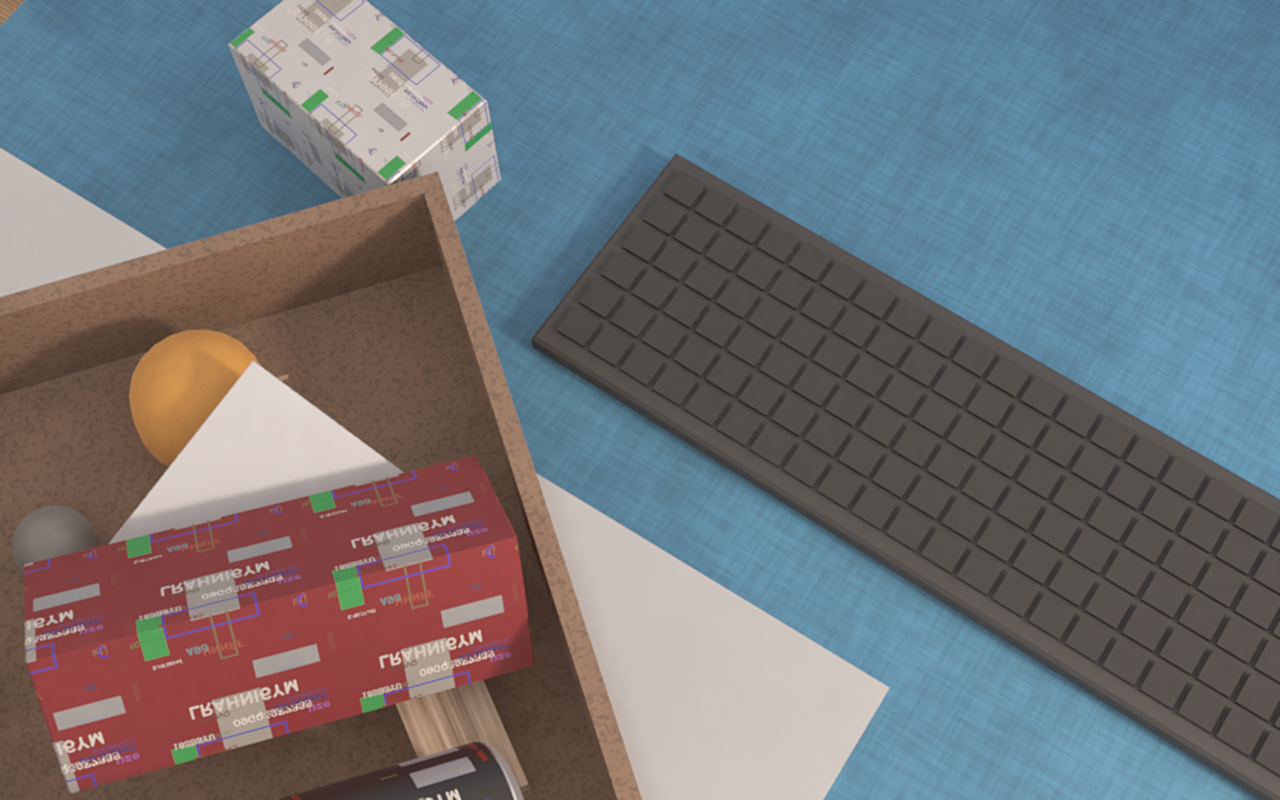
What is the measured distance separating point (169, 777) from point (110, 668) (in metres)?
0.112

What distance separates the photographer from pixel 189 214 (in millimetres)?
877

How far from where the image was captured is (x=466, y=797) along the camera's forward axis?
0.656 meters

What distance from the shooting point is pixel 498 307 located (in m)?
0.852

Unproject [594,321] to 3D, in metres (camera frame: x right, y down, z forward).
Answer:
(-0.023, -0.039, 0.829)

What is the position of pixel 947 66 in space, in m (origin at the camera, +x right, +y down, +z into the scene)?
(0.167, -0.182, 0.907)

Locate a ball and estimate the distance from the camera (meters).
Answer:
[51, 535], 0.763 meters

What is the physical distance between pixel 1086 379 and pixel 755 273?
173 mm

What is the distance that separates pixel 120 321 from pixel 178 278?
0.042 metres

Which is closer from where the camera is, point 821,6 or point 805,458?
point 805,458

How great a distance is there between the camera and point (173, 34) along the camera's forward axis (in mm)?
923

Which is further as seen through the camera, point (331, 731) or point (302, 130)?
point (302, 130)

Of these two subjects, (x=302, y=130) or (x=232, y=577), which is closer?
(x=232, y=577)

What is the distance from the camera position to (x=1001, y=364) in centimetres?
81.6

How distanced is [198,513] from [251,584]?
0.259 ft

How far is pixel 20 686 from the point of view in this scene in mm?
772

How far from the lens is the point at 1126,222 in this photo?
0.866m

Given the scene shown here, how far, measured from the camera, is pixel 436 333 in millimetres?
841
